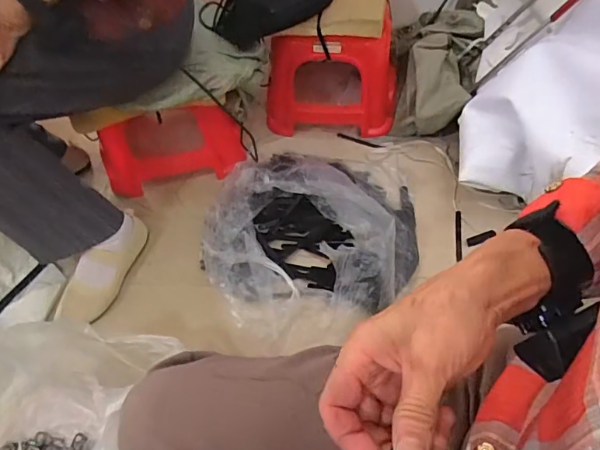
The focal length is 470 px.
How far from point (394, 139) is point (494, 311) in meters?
0.913

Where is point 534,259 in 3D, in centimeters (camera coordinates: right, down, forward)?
(14.6, 2.2, 29.1)

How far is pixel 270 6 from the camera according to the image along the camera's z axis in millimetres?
1055

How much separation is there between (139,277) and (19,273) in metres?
0.225

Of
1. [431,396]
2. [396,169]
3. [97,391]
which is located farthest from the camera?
[396,169]

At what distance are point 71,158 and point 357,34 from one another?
28.20 inches

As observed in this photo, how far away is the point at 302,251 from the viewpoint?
96.5 cm

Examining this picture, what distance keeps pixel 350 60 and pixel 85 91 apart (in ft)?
1.852

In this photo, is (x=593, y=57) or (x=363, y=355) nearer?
(x=363, y=355)

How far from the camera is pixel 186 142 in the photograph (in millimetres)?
1089

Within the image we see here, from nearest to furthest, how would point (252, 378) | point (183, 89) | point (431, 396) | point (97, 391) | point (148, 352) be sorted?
point (431, 396) < point (252, 378) < point (97, 391) < point (148, 352) < point (183, 89)

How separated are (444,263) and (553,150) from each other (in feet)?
0.958

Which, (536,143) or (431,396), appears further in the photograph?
(536,143)

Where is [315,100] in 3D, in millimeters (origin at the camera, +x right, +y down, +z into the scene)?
(46, -375, 1420)

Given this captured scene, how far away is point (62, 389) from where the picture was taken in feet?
1.997

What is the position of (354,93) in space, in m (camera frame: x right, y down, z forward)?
(0.161, -0.390, 1.397)

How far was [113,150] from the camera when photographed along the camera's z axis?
105.6cm

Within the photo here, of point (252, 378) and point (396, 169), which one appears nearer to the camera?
point (252, 378)

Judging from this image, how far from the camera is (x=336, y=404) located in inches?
10.21

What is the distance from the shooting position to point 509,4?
1104 millimetres

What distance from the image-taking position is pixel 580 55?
0.921 m

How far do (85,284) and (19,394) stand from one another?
29.9 centimetres

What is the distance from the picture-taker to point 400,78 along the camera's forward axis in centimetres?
126.2
